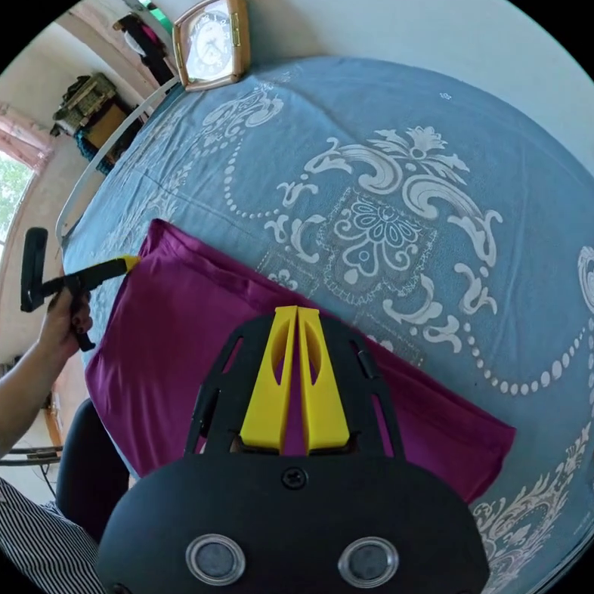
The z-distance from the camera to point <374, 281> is 0.312 m.
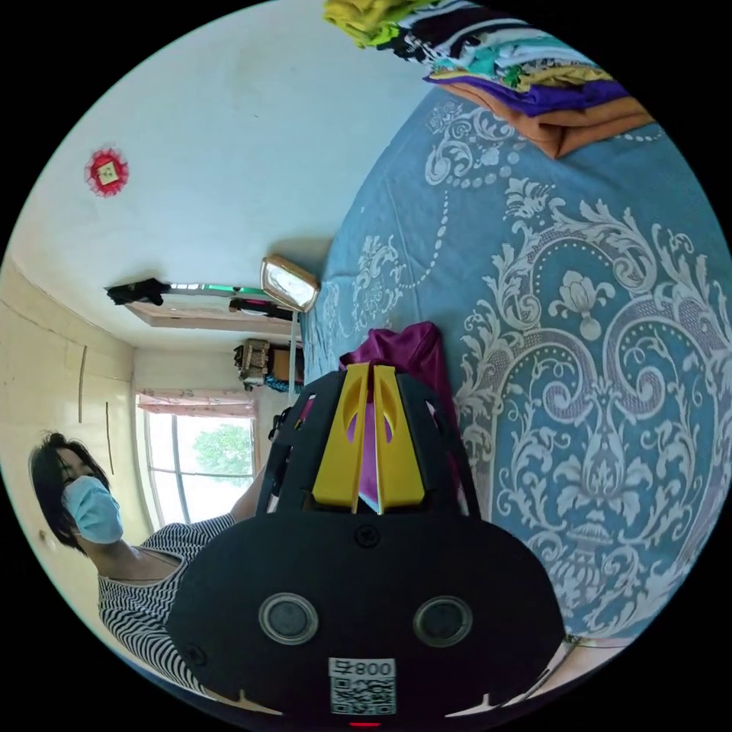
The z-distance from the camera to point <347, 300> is 1.069 m.
